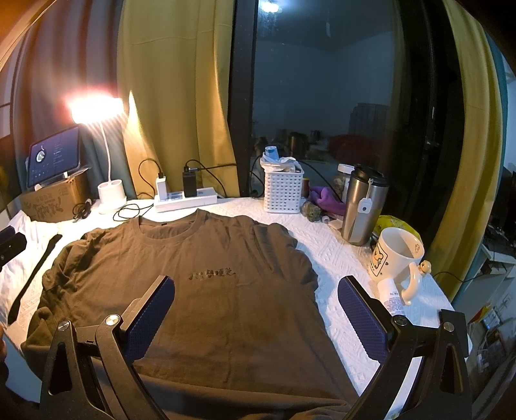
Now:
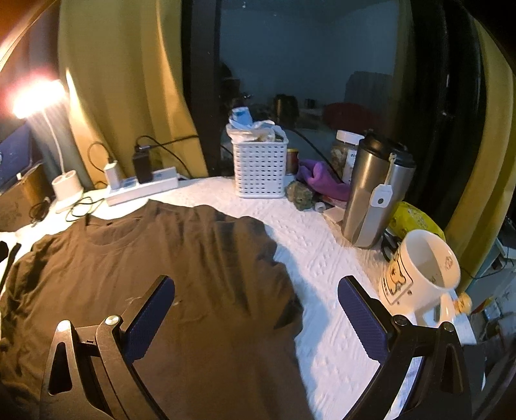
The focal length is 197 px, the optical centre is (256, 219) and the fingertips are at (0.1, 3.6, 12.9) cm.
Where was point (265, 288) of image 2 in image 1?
[292, 264]
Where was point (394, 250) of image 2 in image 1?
[376, 242]
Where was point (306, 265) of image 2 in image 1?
[317, 254]
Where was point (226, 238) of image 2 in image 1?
[263, 236]
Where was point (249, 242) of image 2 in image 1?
[280, 237]
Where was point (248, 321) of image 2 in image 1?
[283, 282]
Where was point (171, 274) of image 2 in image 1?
[224, 259]
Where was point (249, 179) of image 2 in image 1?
[275, 198]
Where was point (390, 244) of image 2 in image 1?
[375, 241]
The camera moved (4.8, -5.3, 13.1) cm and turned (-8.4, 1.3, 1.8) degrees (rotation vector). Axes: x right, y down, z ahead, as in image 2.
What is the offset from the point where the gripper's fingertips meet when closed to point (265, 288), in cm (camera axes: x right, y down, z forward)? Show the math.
Same point in image 1: (292, 264)
Lens distortion: small
Corrected for the turn = (292, 264) rotated by (8.4, -1.3, -1.8) degrees = (288, 233)
Parallax in y = 233 - 288 = -55 px
Pixels from centre = 233 - 219 = 14 px
Depth = (focal length * move down - pixels from centre * move ahead) / parallax = (197 * (-5.3) - 14 * 13.1) / (-55) = (-1044.1 - 183.4) / (-55) = -1227.5 / (-55) = 22.3 cm
Right of the camera ≈ 1.0 cm
Down from the camera ≈ 8.2 cm
Offset = (right, down, depth) - fingertips = (1.0, 8.2, 22.3) - (0.1, 3.6, 12.9) = (0.9, 4.6, 9.4) cm
Would the fingertips close on that exact spot? no
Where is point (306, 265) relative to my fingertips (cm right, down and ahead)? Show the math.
Same point in image 1: (317, 254)
Lens distortion: small
Corrected for the turn = (317, 254) rotated by (8.4, -1.3, -1.8) degrees = (312, 223)
Parallax in y = 223 - 265 = -42 px
Pixels from centre = 223 - 219 = 4 px
Depth = (focal length * move down - pixels from centre * move ahead) / parallax = (197 * (-5.3) - 4 * 13.1) / (-42) = (-1044.1 - 52.4) / (-42) = -1096.5 / (-42) = 26.1 cm
Right of the camera ≈ 6.9 cm
Down from the camera ≈ 6.3 cm
Offset = (right, down, depth) - fingertips = (6.9, 6.3, 26.1) - (0.1, 3.6, 12.9) = (6.8, 2.7, 13.2) cm
Would the fingertips close on that exact spot? no
